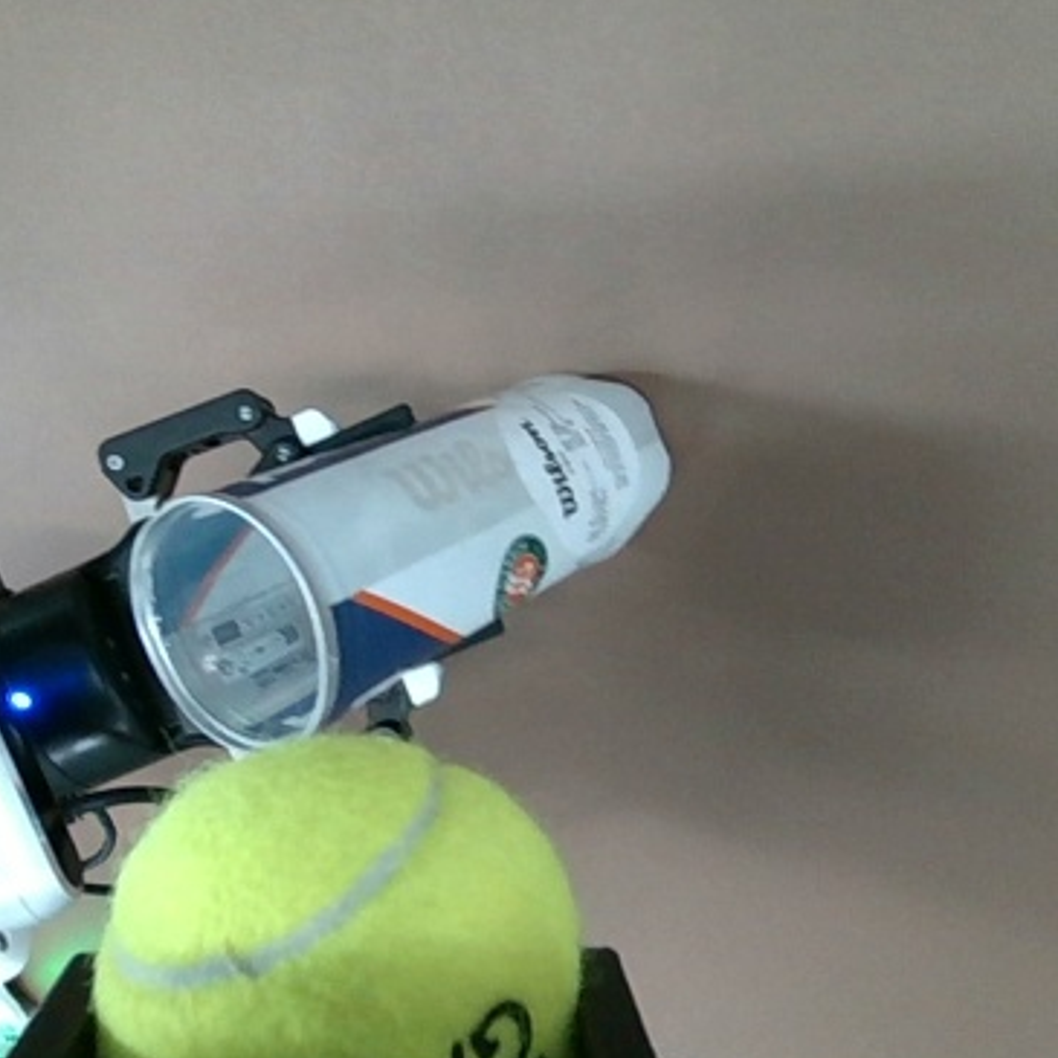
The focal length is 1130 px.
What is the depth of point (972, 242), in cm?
35.2
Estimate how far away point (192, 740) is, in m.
0.373
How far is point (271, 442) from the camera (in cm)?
37.6
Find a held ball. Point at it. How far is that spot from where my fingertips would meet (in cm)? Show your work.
Where the fingertips would meet: pixel (344, 995), depth ≈ 16.4 cm
Held ball: pixel (337, 1007), depth ≈ 11.2 cm
Ahead = object depth − fingertip depth = 11.2 − 16.4 = -5.2 cm
Right of the fingertips ≈ 0.3 cm
Down from the fingertips ≈ -1.8 cm
Straight-line distance = √(ahead² + right² + down²) = √((-5.2)² + 0.3² + (-1.8)²) = 5.5 cm
